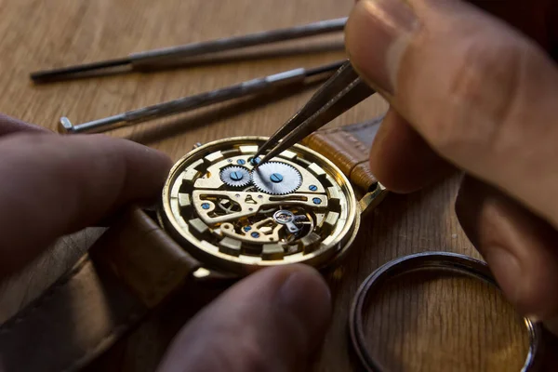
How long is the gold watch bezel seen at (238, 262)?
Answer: Roughly 3.7 centimetres.
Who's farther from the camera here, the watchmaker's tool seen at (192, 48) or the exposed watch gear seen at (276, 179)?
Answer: The watchmaker's tool.
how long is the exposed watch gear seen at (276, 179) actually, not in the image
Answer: Roughly 1.0 centimetres.
